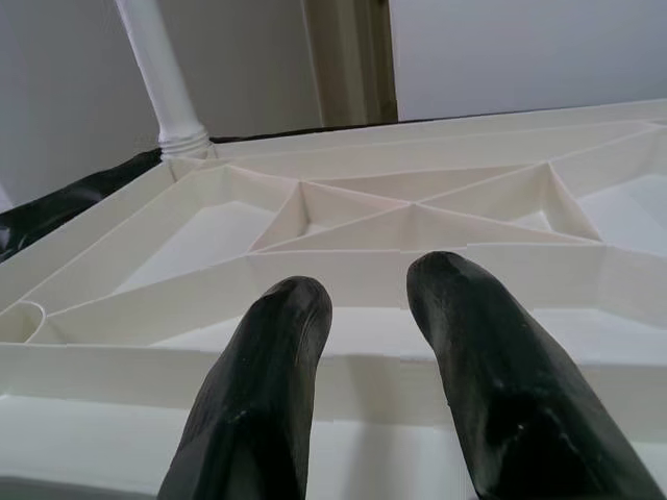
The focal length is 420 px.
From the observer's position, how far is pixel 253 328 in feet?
0.233

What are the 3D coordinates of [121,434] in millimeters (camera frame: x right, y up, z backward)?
(-75, -67, -148)

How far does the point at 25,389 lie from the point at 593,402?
0.611ft

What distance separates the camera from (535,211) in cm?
23.0

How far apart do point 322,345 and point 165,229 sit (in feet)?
0.798

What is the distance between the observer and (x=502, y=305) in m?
0.069

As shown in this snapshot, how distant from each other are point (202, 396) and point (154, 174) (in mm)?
330

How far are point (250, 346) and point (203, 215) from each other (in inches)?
11.71

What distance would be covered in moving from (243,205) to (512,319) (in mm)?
304

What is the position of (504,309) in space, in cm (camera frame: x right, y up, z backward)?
(2.8, -1.1, -6.8)

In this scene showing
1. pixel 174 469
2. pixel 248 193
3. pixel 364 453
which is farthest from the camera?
pixel 248 193

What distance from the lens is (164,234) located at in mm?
299

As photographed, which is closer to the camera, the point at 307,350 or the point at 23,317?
the point at 307,350

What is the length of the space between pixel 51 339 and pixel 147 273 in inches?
3.35

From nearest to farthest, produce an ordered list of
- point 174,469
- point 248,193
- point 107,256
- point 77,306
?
1. point 174,469
2. point 77,306
3. point 107,256
4. point 248,193

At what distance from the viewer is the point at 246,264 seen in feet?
0.594

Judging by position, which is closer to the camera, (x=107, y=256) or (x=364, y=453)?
(x=364, y=453)

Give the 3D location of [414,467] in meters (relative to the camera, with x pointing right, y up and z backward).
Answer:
(0.023, -0.063, -0.119)

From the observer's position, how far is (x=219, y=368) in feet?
0.222

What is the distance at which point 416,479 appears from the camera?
0.381 ft

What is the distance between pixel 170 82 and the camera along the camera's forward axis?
371mm

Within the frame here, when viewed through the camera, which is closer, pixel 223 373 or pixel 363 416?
pixel 223 373

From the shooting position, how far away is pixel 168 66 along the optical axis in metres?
0.369
